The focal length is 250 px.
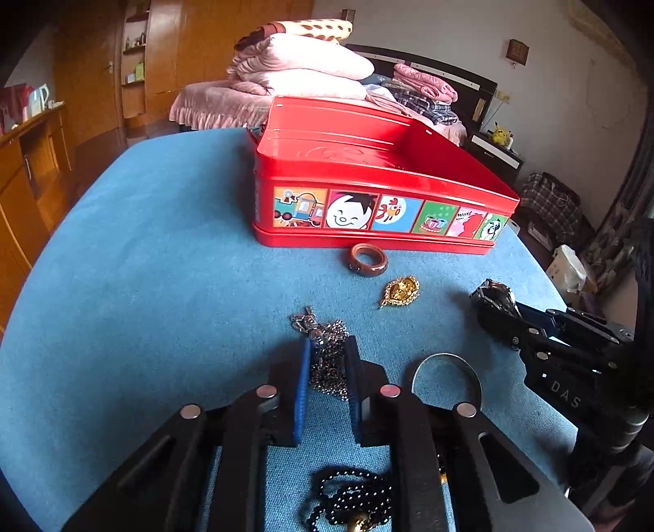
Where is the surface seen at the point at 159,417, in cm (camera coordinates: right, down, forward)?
(-8.0, 6.6, 8.6)

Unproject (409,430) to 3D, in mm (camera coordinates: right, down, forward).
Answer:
(21, 39, 54)

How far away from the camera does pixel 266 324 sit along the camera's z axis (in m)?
0.132

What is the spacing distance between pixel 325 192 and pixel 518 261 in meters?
0.236

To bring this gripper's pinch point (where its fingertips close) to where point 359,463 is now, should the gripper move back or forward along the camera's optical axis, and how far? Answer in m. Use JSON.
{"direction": "back", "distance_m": 0.040}

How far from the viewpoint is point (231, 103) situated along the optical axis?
36.27 inches

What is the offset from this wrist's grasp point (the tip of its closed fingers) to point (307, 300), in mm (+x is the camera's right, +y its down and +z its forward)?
(-11, -22, 17)

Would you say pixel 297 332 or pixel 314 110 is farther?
pixel 314 110

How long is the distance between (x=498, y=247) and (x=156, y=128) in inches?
135.63

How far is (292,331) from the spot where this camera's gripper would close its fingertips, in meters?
0.020

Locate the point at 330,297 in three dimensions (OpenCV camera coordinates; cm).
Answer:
(0.2, 1.1, 15.1)

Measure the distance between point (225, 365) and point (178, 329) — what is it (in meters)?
0.036

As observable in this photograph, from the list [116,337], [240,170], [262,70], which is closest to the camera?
[116,337]

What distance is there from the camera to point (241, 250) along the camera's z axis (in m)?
0.166

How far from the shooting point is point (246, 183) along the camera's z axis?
0.741 ft

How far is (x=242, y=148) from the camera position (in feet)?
0.935

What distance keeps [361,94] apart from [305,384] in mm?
1475

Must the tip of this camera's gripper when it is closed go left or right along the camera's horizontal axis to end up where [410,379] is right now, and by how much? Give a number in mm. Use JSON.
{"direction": "right", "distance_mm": 45}

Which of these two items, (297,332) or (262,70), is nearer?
(297,332)

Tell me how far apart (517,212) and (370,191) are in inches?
87.43

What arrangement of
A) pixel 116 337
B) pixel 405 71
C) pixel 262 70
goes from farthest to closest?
pixel 405 71, pixel 262 70, pixel 116 337

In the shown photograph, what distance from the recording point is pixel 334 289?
156 mm

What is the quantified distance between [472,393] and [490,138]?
88.65 inches

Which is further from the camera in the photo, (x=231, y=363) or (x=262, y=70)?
(x=262, y=70)

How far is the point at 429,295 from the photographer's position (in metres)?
0.166

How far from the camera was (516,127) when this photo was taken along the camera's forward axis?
144.5 centimetres

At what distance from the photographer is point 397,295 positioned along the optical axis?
15.6 cm
